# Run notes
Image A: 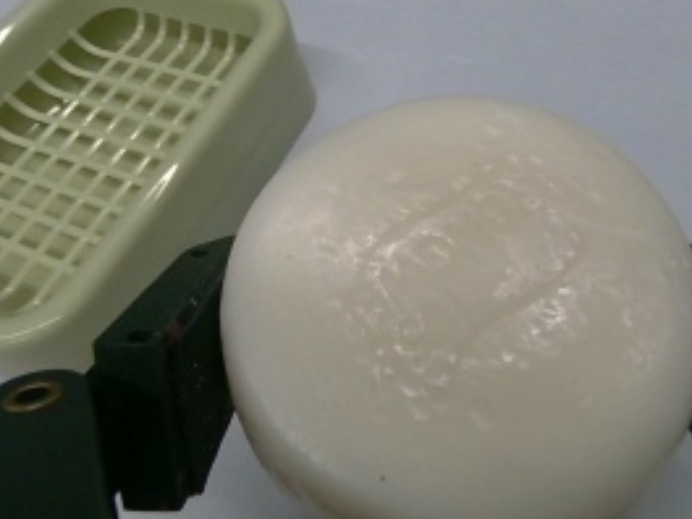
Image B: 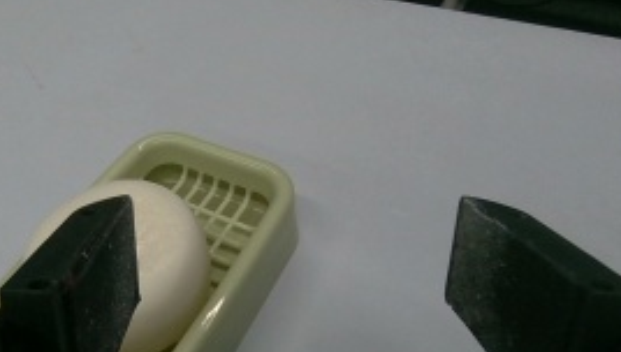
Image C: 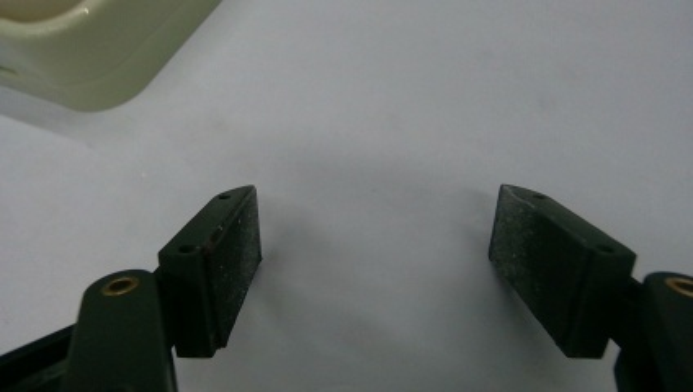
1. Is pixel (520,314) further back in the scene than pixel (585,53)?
No.
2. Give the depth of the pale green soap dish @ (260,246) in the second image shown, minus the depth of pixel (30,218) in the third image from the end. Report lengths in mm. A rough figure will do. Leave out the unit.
38
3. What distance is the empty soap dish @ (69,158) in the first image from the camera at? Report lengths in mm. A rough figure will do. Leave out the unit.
165
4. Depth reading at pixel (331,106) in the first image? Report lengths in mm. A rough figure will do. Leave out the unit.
185
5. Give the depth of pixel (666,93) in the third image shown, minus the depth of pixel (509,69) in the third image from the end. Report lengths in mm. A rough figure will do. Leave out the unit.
-49
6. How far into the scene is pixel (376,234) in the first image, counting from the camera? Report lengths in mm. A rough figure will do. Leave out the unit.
66
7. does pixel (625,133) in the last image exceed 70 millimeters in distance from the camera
Yes.
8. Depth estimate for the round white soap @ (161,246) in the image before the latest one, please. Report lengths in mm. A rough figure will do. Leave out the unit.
169
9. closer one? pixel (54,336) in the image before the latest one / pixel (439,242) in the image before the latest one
pixel (54,336) in the image before the latest one
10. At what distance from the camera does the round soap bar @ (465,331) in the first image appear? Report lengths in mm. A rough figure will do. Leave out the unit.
60
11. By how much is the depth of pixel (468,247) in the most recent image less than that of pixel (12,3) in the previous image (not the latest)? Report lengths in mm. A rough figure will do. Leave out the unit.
284
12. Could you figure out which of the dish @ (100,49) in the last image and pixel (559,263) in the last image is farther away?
dish @ (100,49) in the last image
